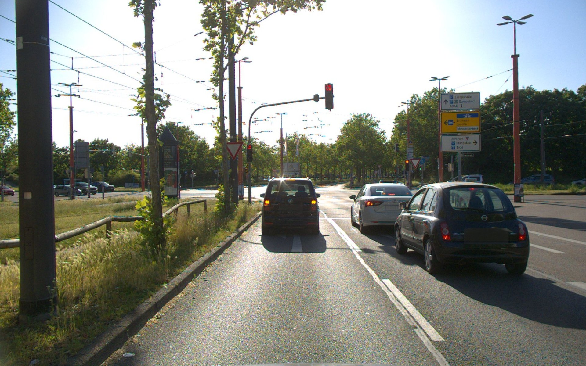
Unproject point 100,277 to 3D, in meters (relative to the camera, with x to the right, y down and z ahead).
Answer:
(-2.42, 1.14, 6.05)

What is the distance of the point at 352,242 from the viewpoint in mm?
12534

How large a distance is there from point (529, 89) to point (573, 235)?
7105 centimetres

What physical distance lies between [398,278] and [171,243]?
4.64 metres

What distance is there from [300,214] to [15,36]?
10.0 m

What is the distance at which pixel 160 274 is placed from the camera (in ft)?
24.4

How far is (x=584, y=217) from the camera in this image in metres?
20.4

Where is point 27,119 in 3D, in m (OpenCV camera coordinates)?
(-2.62, -0.56, 4.78)

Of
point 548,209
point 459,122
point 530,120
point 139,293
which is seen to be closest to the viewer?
point 139,293

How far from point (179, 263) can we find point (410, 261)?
443cm

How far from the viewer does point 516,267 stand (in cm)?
852

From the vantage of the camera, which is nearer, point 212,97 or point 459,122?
point 212,97

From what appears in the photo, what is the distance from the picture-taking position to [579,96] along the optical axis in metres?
74.2

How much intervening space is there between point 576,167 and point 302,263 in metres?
73.4

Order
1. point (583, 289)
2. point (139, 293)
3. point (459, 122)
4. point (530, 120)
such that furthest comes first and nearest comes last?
point (530, 120), point (459, 122), point (583, 289), point (139, 293)

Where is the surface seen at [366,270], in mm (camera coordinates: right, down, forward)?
(1204, 1511, 8610)

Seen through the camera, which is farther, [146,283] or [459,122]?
[459,122]

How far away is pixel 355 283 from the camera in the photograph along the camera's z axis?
294 inches

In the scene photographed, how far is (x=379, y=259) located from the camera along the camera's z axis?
32.3 feet

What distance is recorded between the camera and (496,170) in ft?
257

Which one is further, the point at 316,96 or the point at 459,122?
the point at 459,122

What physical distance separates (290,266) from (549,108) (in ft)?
229

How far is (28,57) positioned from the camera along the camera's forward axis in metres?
4.84
